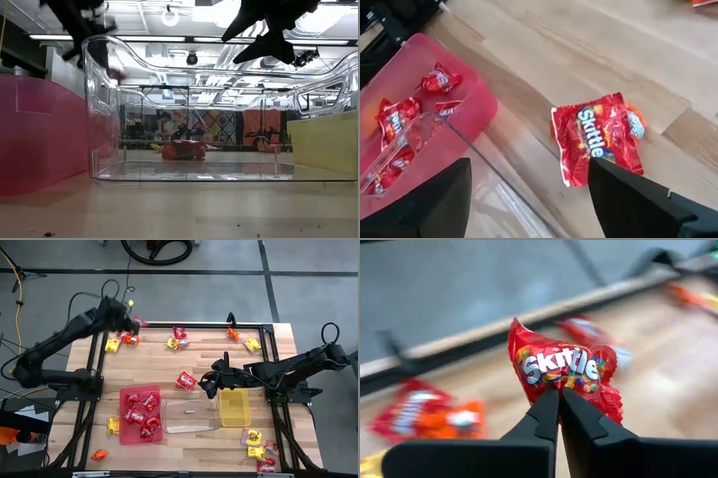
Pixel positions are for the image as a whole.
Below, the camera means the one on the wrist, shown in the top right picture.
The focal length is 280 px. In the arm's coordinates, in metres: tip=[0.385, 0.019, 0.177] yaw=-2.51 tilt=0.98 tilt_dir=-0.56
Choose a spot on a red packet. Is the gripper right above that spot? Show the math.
Red packet: pixel (596, 139)
Spot straight below the gripper: (619, 231)
Offset right in the image ≈ -0.001 m
Offset up in the image ≈ 0.077 m
Image right, in the arm's axes = (cos(yaw), sin(yaw)) = (cos(-2.51), sin(-2.51)) = (-0.807, -0.590)
Image up, in the arm's axes = (-sin(yaw), cos(yaw)) = (0.590, -0.807)
Move = offset right × image right + offset up × image up = -0.001 × (-0.807, -0.590) + 0.077 × (0.590, -0.807) = (0.046, -0.062) m
Goal = tip + move = (0.385, 0.019) + (0.046, -0.062) = (0.431, -0.043) m
Length of the move = √(0.046² + (-0.062)²) = 0.077 m
Lined up (within 0.02 m)? 0.077 ≥ 0.02, so no
